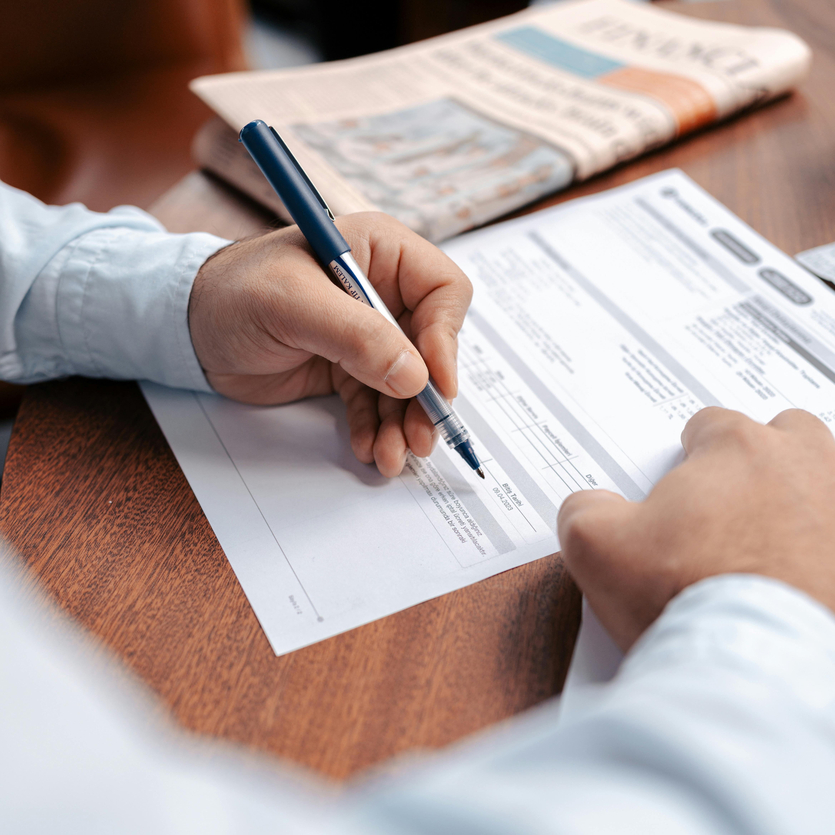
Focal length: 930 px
the pen cap breadth ... 0.010 meters
the pen clip depth estimate ... 0.313 meters
the pen clip longest dimension ... 0.038 meters
